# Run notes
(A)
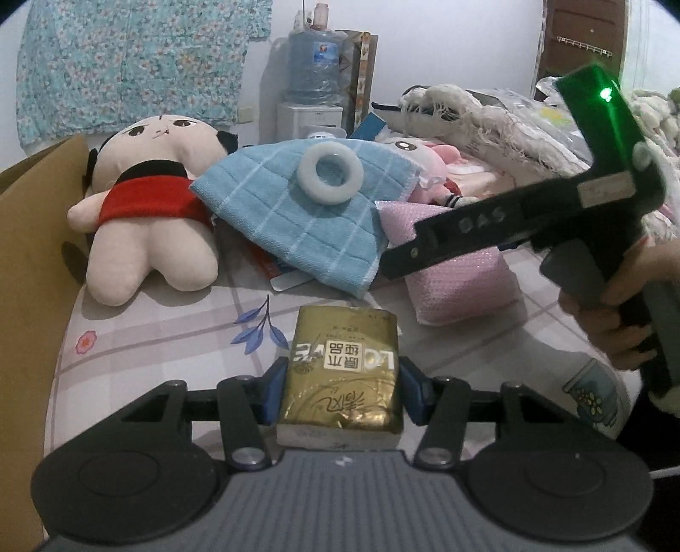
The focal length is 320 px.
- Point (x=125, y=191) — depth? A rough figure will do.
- 19 cm.
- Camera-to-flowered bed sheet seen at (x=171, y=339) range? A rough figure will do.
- 17 cm.
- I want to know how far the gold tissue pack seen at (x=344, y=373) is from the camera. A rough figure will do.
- 12 cm.
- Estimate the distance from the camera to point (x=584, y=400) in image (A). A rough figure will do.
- 15 cm.
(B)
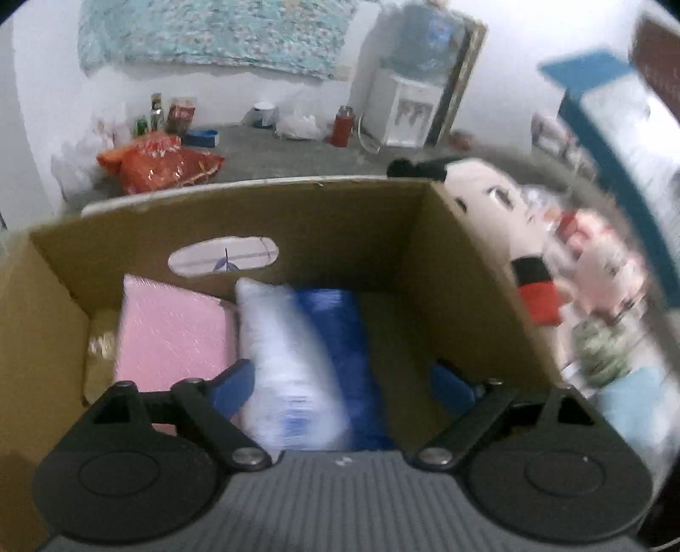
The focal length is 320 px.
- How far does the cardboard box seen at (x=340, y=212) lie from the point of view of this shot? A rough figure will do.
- 19 cm.
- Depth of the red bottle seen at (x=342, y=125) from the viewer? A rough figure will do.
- 127 cm.
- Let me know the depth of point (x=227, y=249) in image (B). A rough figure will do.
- 19 cm.
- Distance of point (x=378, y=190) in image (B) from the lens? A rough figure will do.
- 19 cm.
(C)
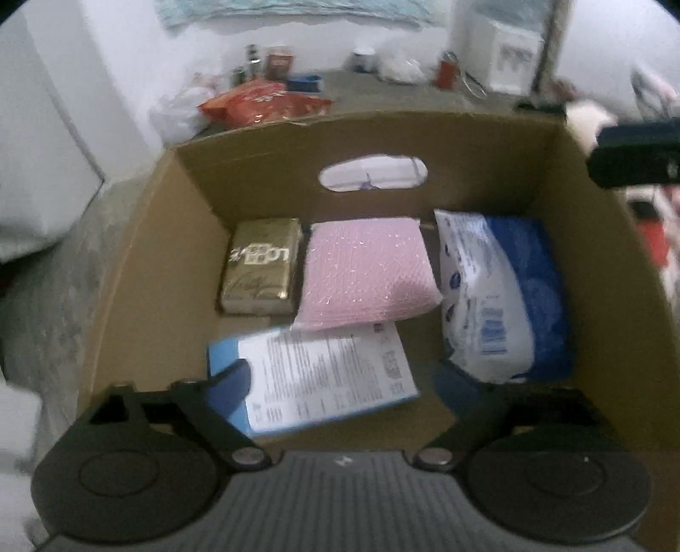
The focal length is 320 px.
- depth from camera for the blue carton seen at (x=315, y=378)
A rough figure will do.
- 19 cm.
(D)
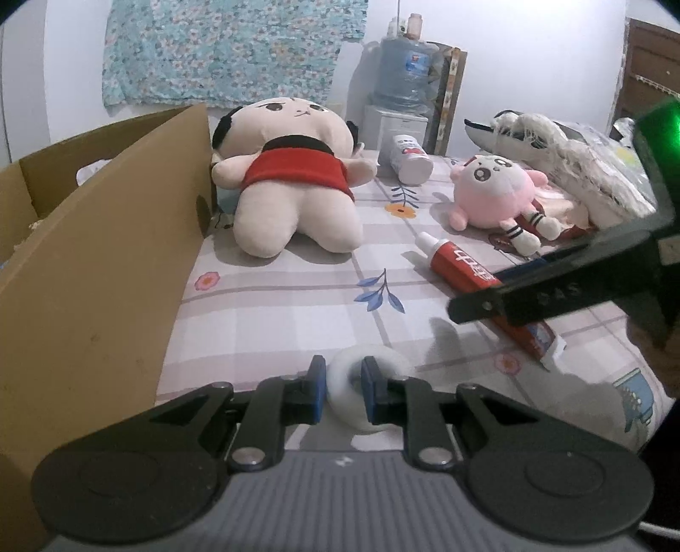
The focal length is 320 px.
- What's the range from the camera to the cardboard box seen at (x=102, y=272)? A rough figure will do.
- 10 cm.
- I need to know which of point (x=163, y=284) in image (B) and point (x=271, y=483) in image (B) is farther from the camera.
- Point (x=163, y=284) in image (B).
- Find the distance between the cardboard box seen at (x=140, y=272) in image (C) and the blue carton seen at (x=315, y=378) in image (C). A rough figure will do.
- 12 cm.
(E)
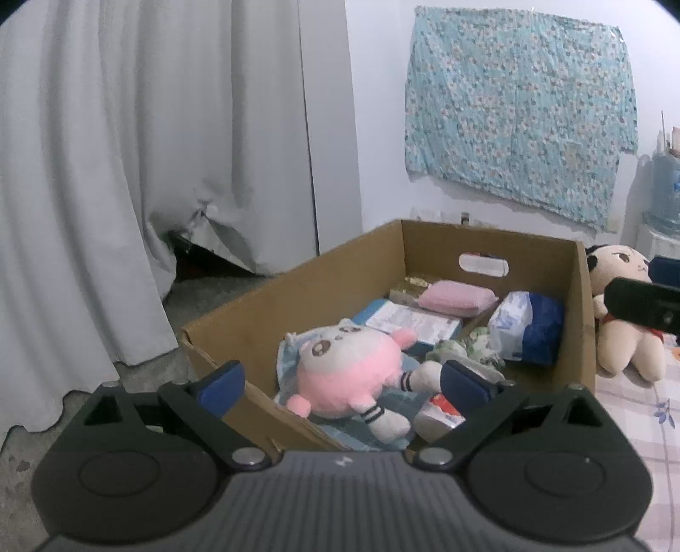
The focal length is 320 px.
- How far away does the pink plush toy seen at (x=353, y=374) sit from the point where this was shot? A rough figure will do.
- 22 cm.
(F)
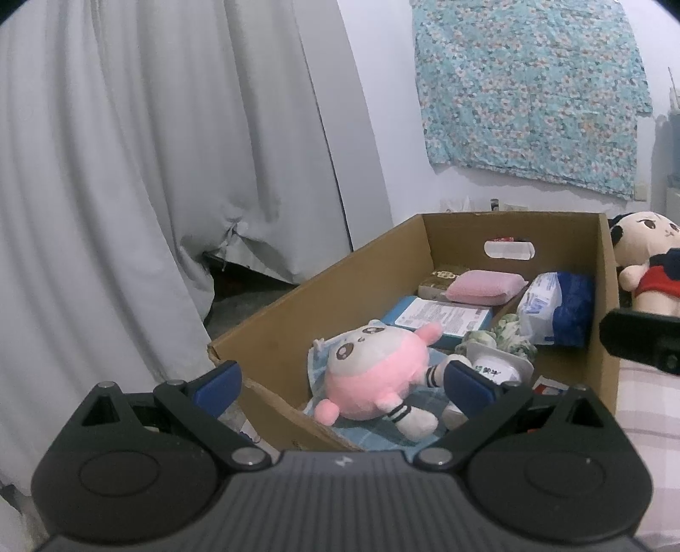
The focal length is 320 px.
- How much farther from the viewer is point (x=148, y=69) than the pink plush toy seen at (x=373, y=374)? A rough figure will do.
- 58 cm.
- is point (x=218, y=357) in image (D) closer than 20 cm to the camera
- Yep.
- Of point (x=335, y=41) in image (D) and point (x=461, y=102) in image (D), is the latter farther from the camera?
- Yep.
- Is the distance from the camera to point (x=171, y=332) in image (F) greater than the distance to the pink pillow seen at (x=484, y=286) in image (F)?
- Yep.
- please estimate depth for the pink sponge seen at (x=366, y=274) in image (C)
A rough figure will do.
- 21 cm.
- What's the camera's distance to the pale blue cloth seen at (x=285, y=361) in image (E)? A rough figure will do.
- 30 cm.
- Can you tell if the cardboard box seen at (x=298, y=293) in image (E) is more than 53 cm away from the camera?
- Nope.
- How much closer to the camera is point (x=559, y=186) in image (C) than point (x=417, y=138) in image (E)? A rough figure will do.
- 145 cm.
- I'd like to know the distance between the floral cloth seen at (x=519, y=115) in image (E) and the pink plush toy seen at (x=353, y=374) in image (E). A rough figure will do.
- 172 cm.
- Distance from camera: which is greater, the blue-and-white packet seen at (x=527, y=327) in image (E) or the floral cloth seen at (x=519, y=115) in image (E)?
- The floral cloth.
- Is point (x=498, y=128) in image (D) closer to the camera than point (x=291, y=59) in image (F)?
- Yep.
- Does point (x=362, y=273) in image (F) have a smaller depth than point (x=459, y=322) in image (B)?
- Nope.
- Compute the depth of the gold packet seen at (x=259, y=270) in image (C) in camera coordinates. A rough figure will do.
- 23 cm.
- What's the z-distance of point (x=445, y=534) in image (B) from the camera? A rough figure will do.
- 4 cm.
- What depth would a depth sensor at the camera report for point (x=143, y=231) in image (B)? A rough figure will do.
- 16 cm.
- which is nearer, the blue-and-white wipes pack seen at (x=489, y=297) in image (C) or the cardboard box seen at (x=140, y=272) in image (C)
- The cardboard box.
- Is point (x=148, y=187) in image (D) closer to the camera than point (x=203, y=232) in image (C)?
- Yep.
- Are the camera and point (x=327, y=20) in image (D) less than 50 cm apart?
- Nope.
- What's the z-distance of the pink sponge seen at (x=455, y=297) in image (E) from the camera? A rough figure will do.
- 36 cm.
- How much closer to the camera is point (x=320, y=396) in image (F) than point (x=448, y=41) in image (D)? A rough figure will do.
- 92 cm.
